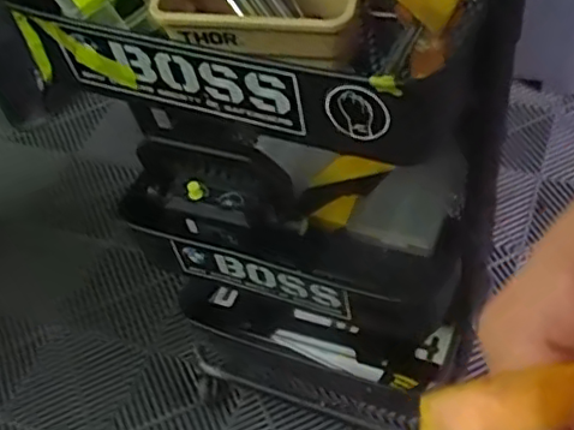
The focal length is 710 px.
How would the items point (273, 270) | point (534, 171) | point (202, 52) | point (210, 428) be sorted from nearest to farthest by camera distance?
point (202, 52), point (273, 270), point (210, 428), point (534, 171)

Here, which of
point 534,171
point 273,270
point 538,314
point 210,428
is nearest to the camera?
point 538,314

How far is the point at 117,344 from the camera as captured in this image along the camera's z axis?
1294mm

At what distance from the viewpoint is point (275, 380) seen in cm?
111.1

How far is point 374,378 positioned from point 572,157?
74.3cm

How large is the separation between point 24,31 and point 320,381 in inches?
24.93

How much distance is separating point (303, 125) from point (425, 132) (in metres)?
0.096

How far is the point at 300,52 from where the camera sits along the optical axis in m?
0.576

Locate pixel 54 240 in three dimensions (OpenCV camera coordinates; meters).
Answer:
(-0.483, 0.059, 1.542)

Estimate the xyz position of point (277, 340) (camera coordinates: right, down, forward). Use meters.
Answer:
(-0.013, 0.195, 1.094)

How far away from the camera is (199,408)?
1.207 m

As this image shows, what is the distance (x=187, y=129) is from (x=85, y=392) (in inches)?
24.83

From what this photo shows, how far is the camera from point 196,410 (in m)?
1.207

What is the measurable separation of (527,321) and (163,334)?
117.8 cm

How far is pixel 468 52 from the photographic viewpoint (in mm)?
530

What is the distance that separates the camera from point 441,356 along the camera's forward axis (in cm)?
101.2

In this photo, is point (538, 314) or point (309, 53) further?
point (309, 53)

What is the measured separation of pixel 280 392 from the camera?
111.2 cm

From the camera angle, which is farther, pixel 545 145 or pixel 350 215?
pixel 545 145

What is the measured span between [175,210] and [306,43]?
0.333 metres

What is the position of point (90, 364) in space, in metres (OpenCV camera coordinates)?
(-0.347, 0.267, 1.274)

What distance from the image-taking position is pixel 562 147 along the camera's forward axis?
147.5cm

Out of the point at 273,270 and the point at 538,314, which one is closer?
the point at 538,314
